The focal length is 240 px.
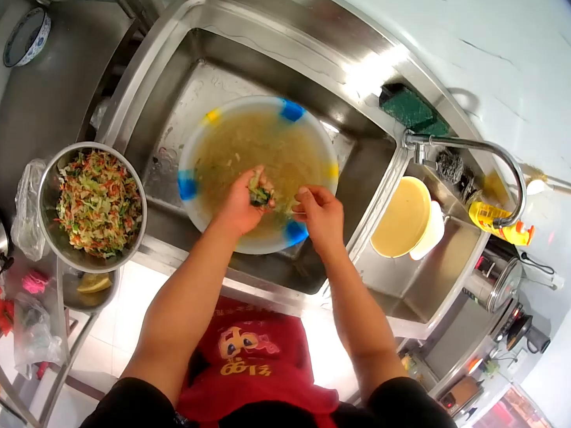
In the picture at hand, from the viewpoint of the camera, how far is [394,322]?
0.65m

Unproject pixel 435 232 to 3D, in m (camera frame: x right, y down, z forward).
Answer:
(0.563, 0.062, 0.770)

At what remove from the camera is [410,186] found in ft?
2.08

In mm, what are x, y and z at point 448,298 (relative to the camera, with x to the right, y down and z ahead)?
(618, 307, 707)

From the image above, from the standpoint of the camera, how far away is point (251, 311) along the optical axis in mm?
594

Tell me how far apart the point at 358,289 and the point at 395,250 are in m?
0.48

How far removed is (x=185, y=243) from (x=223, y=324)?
21.4cm

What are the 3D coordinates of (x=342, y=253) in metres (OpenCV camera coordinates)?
(0.096, 0.066, 0.393)

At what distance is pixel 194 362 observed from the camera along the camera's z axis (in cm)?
40.4

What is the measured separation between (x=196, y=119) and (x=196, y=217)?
0.832 feet

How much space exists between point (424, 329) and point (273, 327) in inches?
22.99

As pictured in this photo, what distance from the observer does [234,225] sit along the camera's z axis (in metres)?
0.39

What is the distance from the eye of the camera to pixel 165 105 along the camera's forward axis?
0.49 meters

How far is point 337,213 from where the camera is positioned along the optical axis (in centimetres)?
40.7

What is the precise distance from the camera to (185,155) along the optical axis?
0.48 meters

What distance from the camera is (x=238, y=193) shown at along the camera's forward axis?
39.0cm
